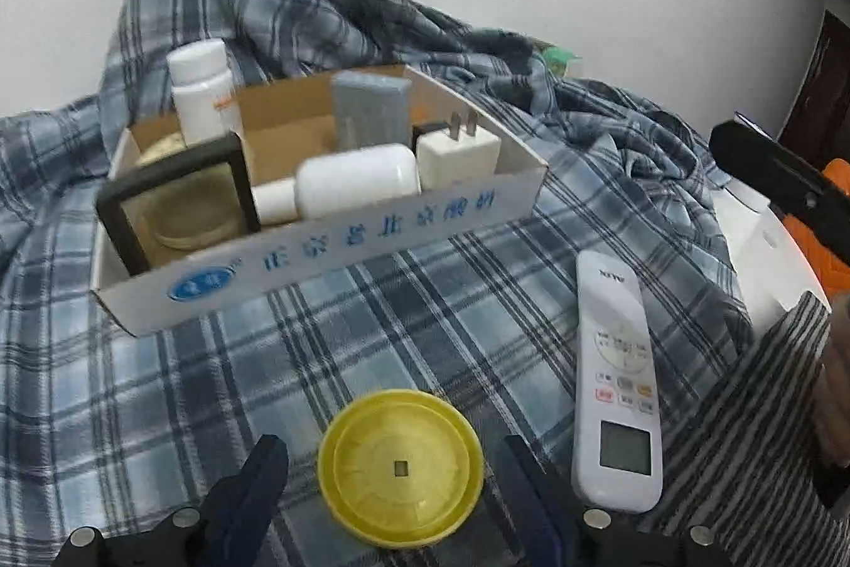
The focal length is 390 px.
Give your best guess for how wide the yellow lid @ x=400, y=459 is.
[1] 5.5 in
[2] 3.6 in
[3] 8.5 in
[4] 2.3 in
4
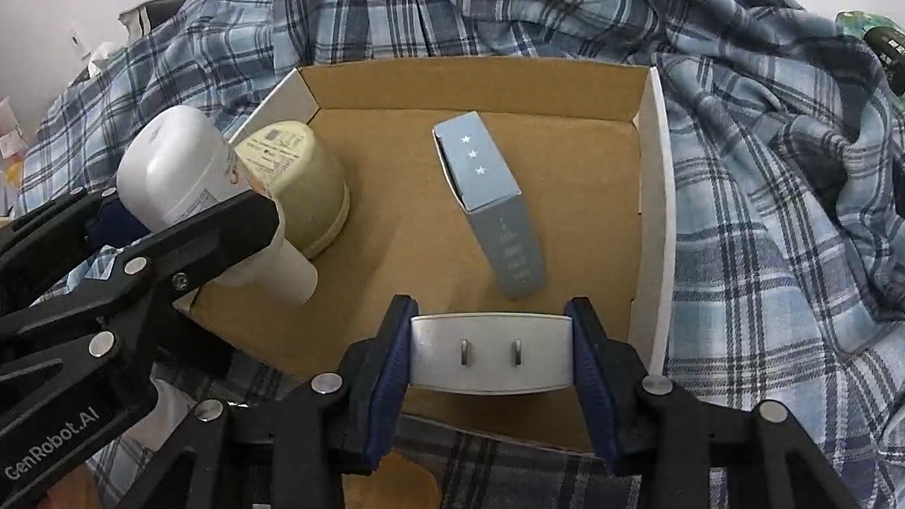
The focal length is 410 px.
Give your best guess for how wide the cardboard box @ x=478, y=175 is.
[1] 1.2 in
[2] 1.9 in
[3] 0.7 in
3
